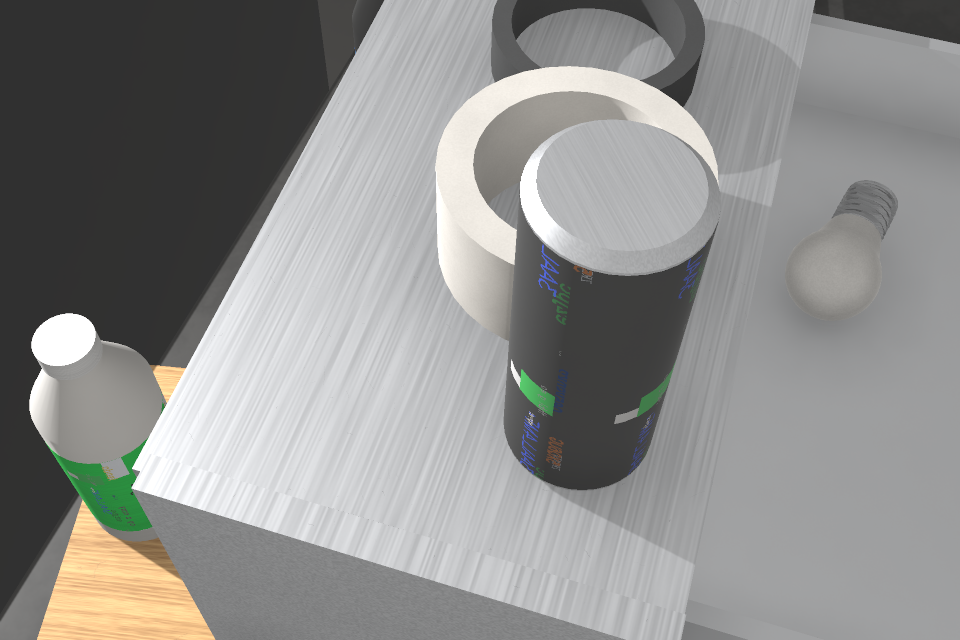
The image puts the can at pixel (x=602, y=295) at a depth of 28.9 cm.
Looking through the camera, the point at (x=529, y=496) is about 38.8 cm away.
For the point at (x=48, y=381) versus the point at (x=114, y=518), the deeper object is the point at (x=114, y=518).
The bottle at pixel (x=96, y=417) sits 55.5 cm from the camera.
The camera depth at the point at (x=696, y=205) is 28.8 cm.
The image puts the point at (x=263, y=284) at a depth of 43.6 cm.
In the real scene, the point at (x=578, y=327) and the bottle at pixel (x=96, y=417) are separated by 33.5 cm, point to point.
